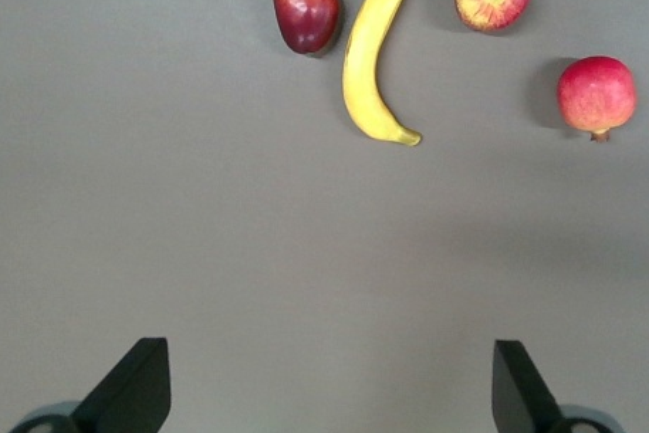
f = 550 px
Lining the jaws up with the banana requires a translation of 0.5 in to the right and 3.0 in up.
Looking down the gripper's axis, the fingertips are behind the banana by 17.3 in.
